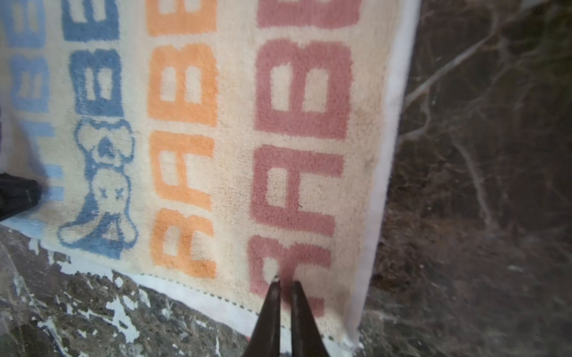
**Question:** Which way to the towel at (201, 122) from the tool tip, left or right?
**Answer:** Left

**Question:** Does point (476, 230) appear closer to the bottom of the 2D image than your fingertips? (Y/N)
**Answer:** N

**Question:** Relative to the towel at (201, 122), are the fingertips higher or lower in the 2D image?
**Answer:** Lower

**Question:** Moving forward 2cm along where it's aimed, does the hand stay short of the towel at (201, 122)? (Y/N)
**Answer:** Y

